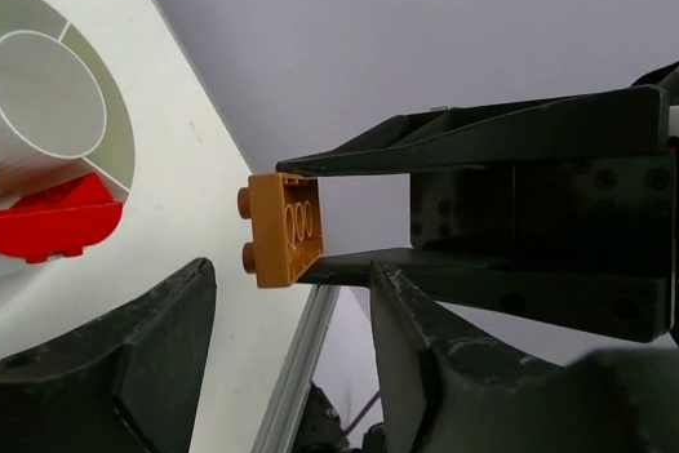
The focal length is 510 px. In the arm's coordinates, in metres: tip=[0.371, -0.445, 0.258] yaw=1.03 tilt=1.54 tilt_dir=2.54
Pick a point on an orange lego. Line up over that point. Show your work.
Orange lego: pixel (280, 201)
Going straight down, the gripper lands at: (291, 269)
Error right in the image: about -0.018 m
Error up in the image: about 0.010 m
Image right, in the arm's axes = (cos(yaw), sin(yaw)) = (cos(1.03), sin(1.03)) = (0.515, 0.857)
Image up, in the arm's axes = (-sin(yaw), cos(yaw)) = (-0.857, 0.515)
Move = error right * image right + error up * image up = -0.018 * (0.515, 0.857) + 0.010 * (-0.857, 0.515) = (-0.018, -0.010) m
New position = tip + move = (0.371, -0.445) + (-0.018, -0.010) = (0.353, -0.455) m
Distance to move = sqrt((-0.018)^2 + (-0.010)^2) = 0.021 m
Lined up already (within 0.02 m)? 0.021 >= 0.02, so no
